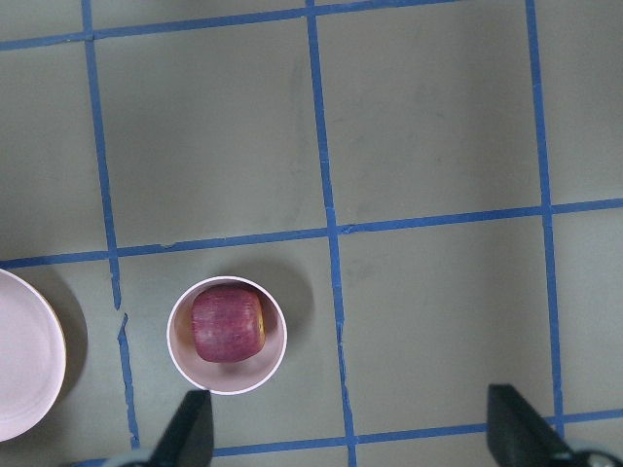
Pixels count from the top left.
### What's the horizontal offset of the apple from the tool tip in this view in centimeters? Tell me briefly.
Approximately 9.9 cm left.

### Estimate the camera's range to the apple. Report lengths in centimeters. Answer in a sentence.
It's 44.9 cm away.

